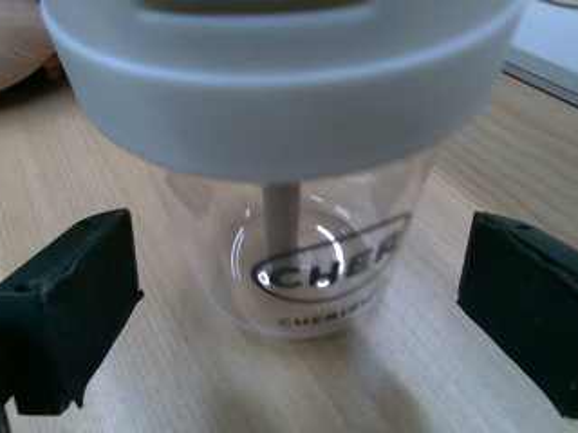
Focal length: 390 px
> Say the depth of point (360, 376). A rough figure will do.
0.12 metres.
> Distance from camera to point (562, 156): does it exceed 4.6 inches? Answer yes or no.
Yes.
